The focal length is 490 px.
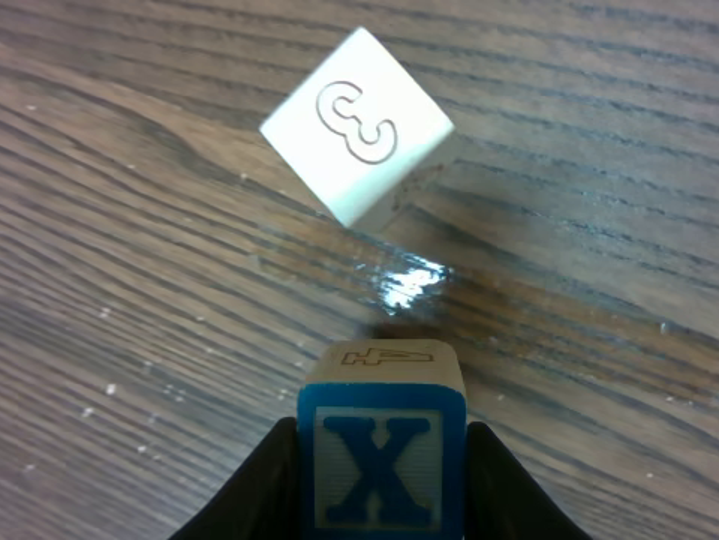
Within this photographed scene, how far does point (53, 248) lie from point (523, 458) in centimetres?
14.8

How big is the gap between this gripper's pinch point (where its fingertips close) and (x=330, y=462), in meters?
0.02

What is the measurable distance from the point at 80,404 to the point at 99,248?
0.156 ft

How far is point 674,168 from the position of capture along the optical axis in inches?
4.42

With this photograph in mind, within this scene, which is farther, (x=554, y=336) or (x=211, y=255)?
(x=211, y=255)

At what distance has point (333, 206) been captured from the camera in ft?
0.33

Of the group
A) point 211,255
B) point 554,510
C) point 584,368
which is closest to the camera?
point 554,510

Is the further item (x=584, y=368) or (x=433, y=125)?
(x=584, y=368)

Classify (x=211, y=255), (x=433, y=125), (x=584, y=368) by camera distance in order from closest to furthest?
(x=433, y=125)
(x=584, y=368)
(x=211, y=255)

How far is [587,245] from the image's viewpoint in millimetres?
118

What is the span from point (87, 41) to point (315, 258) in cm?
9.4

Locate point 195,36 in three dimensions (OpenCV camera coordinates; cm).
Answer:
(-4.6, -6.6, 14.0)

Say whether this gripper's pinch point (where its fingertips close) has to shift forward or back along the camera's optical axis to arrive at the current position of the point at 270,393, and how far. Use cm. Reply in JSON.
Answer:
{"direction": "forward", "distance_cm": 4.4}

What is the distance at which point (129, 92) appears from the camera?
0.477 feet

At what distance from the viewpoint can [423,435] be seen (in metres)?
0.08

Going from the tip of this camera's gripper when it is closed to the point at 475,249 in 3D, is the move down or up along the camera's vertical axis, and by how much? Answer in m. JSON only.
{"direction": "up", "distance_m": 0.040}

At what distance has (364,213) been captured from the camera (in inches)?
3.97

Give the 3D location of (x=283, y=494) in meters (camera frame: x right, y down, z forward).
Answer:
(-0.011, 0.033, 0.072)

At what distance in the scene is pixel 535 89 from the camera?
0.391ft

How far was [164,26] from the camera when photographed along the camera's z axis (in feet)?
0.47

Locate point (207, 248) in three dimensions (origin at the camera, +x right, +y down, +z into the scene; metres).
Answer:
(-0.043, -0.006, 0.141)

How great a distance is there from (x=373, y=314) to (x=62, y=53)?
4.76 inches

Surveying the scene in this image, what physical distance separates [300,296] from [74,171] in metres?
0.08

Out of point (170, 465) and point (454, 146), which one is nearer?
point (454, 146)

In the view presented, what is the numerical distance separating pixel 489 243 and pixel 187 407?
0.319ft

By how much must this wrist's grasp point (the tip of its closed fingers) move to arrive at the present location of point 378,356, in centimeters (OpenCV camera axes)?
(-0.3, -1.6, 1.0)

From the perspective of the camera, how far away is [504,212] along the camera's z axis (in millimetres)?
122
